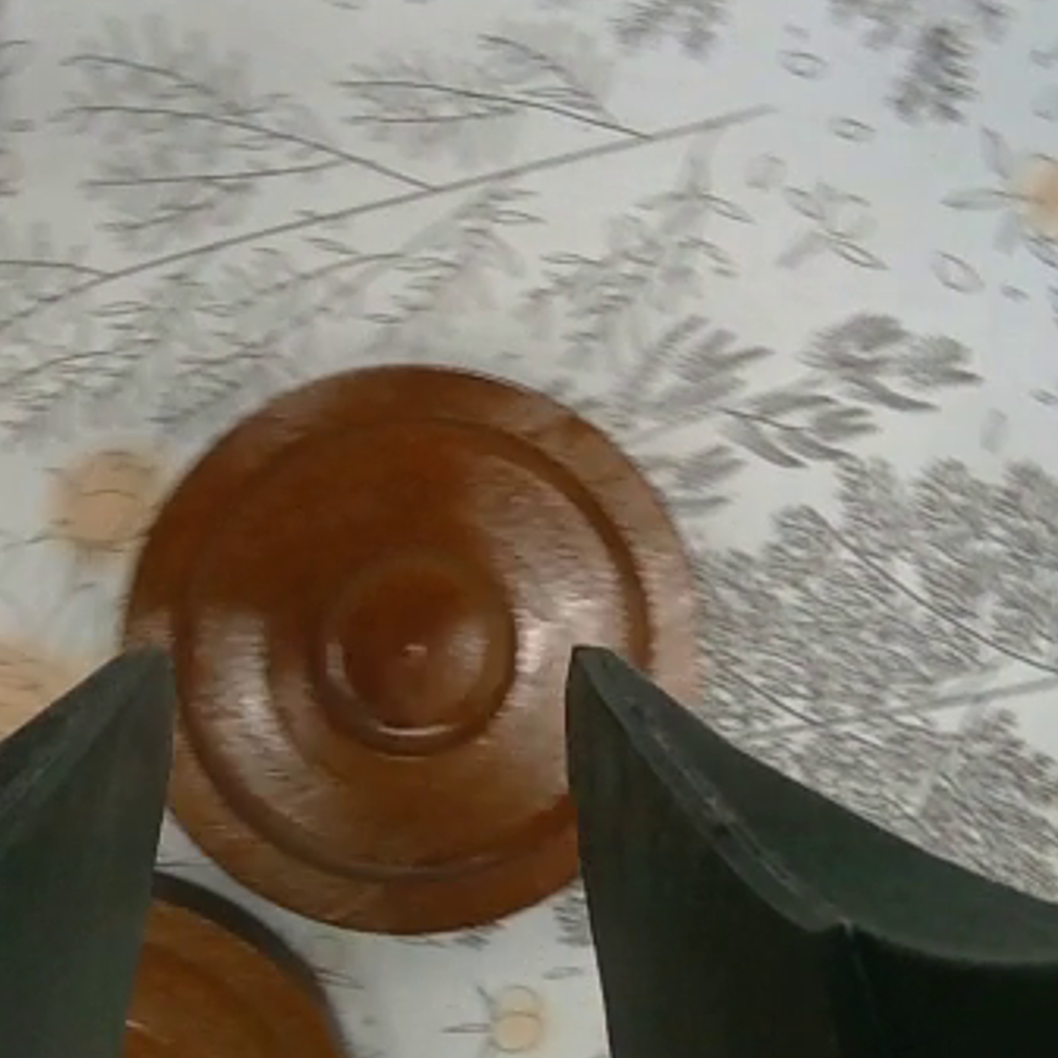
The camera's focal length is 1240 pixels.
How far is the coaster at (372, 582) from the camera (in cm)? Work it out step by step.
Actual size ≈ 10.8 cm
Opposite edges: (245, 880), (555, 404)
Size in the image = √((555 − 245)² + (880 − 404)²) = 568 px
Depth = focal length × actual size / size in the image = 1240 × 10.8 / 568 = 23.6 cm
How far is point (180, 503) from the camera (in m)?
0.228
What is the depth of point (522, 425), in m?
0.227
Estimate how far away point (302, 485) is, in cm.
22.8
